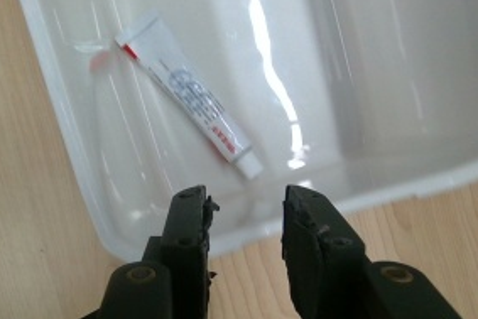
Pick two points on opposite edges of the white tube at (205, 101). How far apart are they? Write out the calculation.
Physical span ≈ 11.7 cm
Endpoints: (134, 26), (249, 147)
Span in the image = √((249 - 134)² + (147 - 26)²) = 167 px
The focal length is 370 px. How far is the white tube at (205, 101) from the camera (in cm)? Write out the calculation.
Depth = focal length · physical span / span in the image = 370 · 11.7 / 167 = 25.9 cm
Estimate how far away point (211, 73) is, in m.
0.26
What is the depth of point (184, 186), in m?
0.27
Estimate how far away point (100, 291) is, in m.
0.28
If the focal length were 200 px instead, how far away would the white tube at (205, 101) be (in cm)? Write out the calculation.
Depth = focal length · physical span / span in the image = 200 · 11.7 / 167 = 14.0 cm
